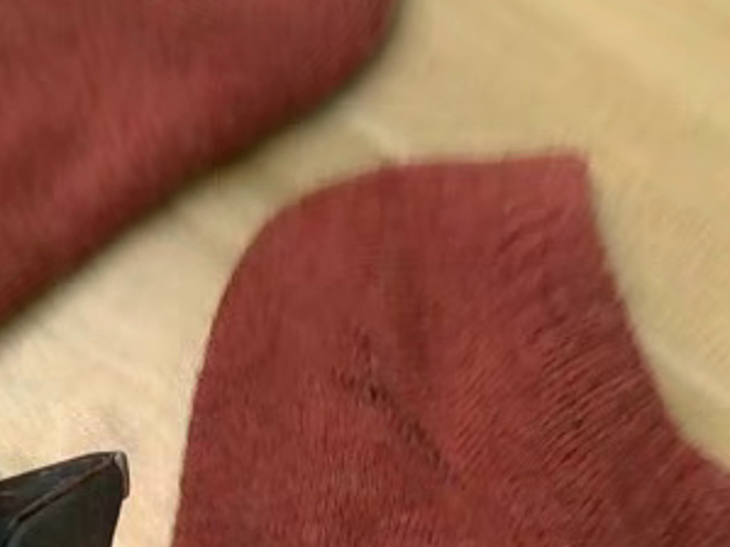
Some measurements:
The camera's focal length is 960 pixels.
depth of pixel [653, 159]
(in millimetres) ~172 mm
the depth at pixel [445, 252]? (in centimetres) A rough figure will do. ~16 cm
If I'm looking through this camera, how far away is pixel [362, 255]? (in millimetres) ~159 mm
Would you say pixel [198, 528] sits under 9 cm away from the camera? no
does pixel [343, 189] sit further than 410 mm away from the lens no
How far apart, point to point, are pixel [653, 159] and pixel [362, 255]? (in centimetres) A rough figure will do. ~6 cm
